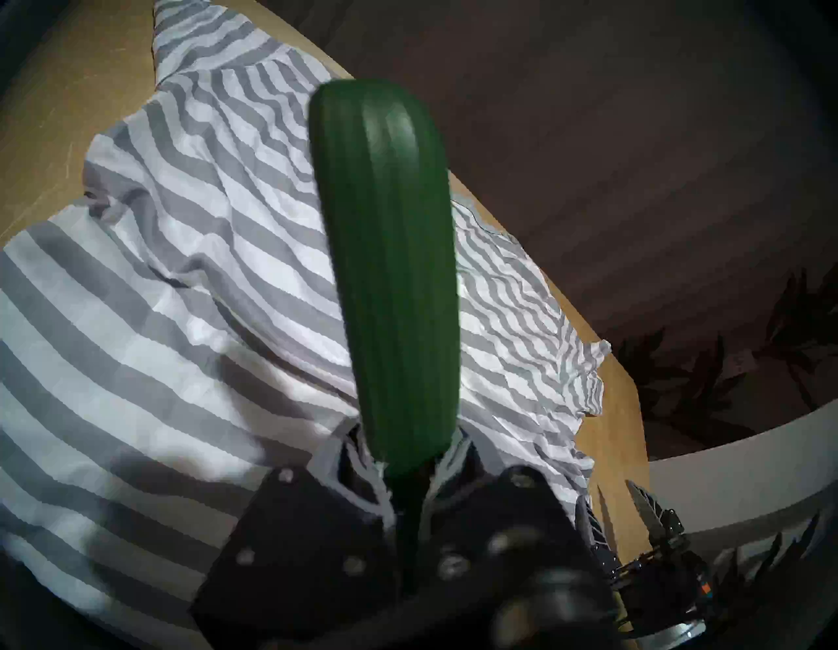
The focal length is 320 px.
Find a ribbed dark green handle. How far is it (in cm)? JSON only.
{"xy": [376, 145], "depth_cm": 5.8}
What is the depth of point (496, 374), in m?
0.325
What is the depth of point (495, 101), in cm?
84.2
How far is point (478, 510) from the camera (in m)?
0.068
